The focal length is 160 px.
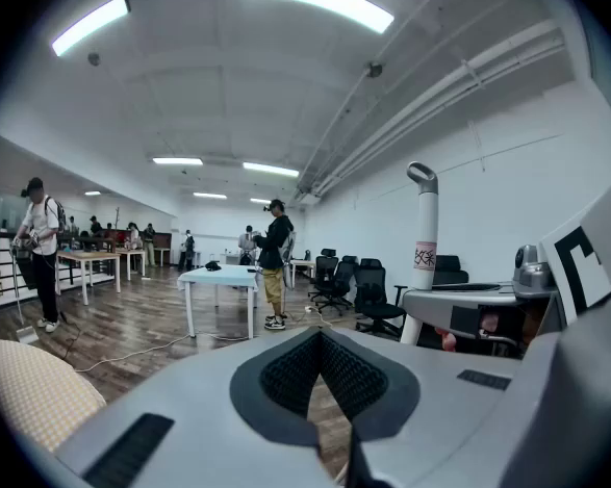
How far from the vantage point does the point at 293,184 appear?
17.490ft

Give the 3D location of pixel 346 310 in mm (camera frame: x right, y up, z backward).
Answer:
(768, -1279, -2804)

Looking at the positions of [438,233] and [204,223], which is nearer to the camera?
[438,233]

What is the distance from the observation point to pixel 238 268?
2232mm

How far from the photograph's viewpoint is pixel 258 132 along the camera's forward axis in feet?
9.918

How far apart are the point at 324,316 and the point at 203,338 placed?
180.6 cm

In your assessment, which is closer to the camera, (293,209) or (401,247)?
(401,247)

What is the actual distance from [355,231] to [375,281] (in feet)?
4.461

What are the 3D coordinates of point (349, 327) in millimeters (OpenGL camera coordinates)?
(637, -1238, -2107)

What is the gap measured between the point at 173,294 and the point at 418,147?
501.2 cm

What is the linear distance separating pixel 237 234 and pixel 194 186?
2515mm

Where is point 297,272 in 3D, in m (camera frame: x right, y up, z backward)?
(-0.355, -1.174, -6.510)

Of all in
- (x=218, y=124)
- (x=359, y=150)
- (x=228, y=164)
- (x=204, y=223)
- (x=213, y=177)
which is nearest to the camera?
(x=359, y=150)

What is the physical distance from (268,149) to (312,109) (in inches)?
62.80

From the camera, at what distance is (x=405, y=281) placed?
1876 millimetres

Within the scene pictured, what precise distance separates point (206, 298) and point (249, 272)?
1.658 m

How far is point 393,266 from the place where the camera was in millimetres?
2117

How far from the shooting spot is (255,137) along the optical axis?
3179mm

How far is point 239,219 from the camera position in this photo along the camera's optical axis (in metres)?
6.204

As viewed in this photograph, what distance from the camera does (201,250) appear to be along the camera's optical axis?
5787mm

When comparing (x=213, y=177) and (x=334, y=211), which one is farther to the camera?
(x=213, y=177)

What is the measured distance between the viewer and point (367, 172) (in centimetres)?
296.5

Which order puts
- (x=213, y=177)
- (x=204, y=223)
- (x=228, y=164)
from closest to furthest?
(x=228, y=164)
(x=213, y=177)
(x=204, y=223)
